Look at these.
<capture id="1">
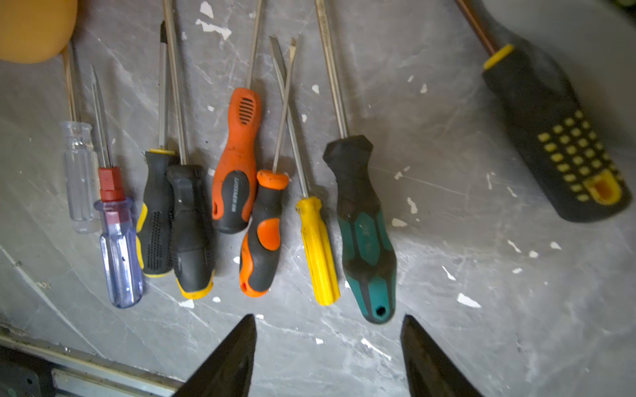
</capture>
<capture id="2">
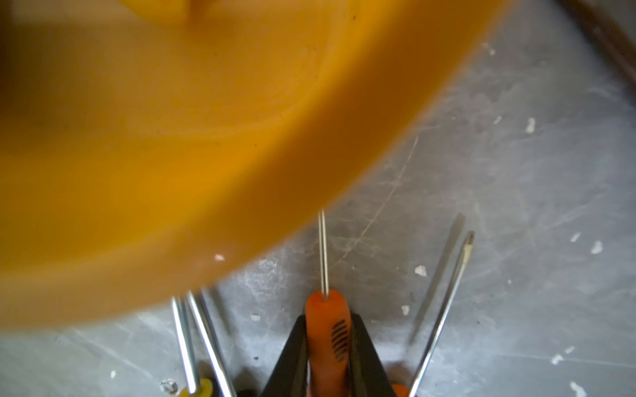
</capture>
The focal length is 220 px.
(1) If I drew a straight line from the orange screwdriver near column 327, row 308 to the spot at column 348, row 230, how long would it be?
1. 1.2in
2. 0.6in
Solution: 1
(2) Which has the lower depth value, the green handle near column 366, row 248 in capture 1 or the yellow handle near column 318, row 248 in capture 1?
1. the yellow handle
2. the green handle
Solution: 2
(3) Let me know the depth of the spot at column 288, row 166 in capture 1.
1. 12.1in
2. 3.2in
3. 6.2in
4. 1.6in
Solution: 3
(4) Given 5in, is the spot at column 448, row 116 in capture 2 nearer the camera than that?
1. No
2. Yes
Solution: 2
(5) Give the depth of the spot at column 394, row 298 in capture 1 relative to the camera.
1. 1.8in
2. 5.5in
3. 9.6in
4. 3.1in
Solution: 2
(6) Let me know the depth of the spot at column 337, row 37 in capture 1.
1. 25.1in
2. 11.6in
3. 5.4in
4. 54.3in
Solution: 3
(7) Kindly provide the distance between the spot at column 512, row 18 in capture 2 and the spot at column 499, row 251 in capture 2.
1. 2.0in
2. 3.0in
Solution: 2
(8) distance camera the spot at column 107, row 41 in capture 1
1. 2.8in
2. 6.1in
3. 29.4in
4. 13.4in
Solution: 2
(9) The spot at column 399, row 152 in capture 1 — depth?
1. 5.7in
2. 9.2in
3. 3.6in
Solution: 1
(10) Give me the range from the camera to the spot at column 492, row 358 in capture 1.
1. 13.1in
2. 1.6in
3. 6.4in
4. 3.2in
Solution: 3
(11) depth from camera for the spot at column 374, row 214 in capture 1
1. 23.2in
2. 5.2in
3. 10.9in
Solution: 2
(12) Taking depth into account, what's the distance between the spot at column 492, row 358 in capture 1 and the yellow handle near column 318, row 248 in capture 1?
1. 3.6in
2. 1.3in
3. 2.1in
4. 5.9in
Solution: 4
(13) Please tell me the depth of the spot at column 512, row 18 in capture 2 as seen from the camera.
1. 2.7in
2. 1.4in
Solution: 1
